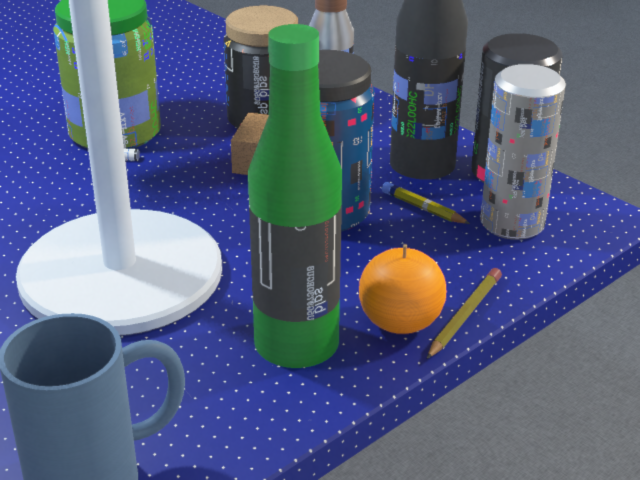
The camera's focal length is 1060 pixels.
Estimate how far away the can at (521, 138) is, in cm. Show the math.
Physical size ~ 13.9 cm
Opposite edges: (507, 238), (532, 65)
Size in pixels = sqrt((532 - 507)**2 + (238 - 65)**2) = 175 px
Depth = focal length * physical size / size in pixels = 1060 * 13.9 / 175 = 84.2 cm
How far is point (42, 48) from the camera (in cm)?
117.6
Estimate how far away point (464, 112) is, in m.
2.570
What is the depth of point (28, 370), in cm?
60.7
